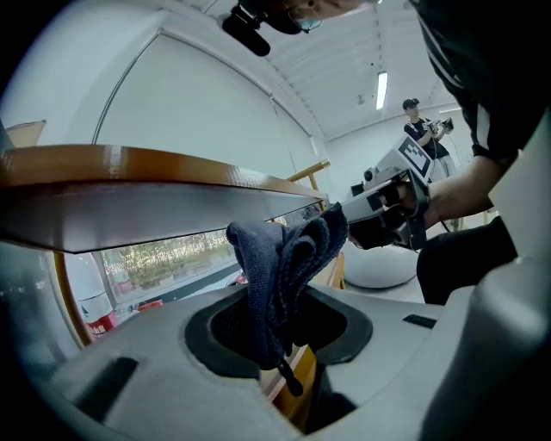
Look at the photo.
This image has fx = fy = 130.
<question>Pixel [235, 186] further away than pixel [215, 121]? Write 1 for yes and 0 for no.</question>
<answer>0</answer>
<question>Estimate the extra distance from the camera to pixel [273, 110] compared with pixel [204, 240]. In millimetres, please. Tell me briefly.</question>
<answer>927 millimetres, approximately.</answer>
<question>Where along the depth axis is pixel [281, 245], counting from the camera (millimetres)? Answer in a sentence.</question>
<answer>The depth is 98 millimetres.</answer>
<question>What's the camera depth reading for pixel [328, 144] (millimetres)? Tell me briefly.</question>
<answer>3544 millimetres, roughly.</answer>
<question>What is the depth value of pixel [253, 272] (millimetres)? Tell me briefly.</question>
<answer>82 millimetres from the camera.</answer>
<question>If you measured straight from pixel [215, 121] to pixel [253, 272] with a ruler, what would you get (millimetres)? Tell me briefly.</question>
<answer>Around 1102 millimetres.</answer>
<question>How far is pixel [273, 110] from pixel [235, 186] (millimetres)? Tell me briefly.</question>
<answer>2217 millimetres</answer>
